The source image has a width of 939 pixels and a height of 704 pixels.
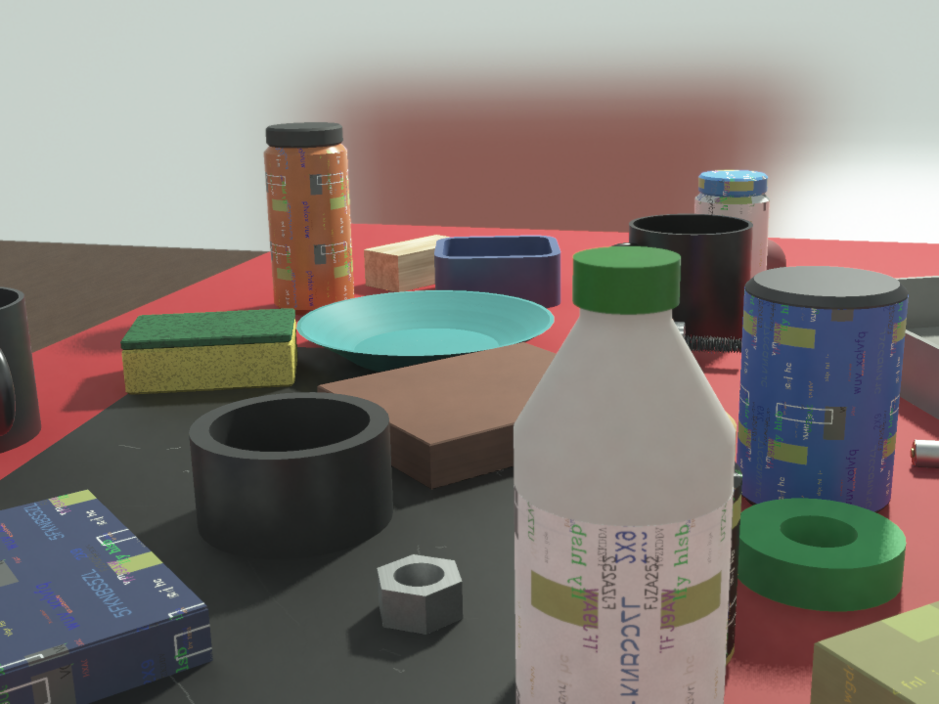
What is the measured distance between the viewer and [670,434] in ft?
1.019

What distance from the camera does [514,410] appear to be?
24.94 inches

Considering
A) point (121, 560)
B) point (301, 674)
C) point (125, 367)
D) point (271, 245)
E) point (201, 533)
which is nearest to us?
point (301, 674)

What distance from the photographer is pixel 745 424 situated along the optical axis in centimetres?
55.7

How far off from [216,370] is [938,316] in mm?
527

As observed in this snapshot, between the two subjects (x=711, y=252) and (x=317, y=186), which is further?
(x=317, y=186)

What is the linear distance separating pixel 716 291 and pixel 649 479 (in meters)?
0.535

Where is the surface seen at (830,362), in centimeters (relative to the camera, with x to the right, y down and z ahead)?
(16.2, 0.5, 51.8)

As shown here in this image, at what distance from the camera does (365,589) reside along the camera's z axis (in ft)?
1.611

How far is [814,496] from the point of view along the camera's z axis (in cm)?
53.7

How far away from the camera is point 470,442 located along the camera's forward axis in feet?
1.968

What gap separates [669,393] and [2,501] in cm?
40.8

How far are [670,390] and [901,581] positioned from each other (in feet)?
0.736

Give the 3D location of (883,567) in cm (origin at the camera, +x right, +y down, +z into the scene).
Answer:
(16.6, 8.7, 46.5)

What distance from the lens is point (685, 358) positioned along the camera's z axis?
322mm

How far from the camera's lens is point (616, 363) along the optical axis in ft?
1.031

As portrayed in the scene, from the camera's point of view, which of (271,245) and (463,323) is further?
(271,245)
